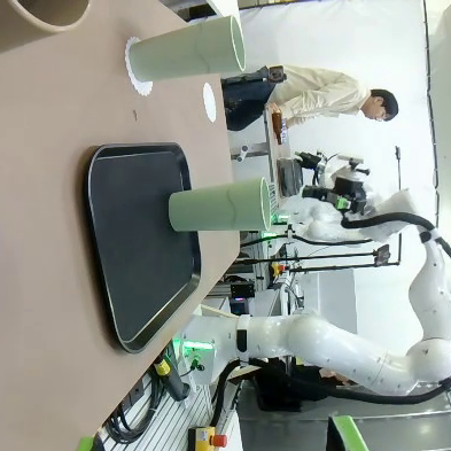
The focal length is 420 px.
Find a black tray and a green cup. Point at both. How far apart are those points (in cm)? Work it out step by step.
Black tray: at (148, 263), depth ≈ 59.7 cm
Green cup: at (230, 207), depth ≈ 63.1 cm
Offset across the image ≈ 14.8 cm
Depth offset = 63.1 − 59.7 = 3.4 cm
Total distance = √(offset across the image² + depth offset²) = √(14.8² + 3.4²) = 15.2 cm
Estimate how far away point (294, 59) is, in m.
3.098
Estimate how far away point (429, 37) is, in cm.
288.9
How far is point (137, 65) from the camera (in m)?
0.545
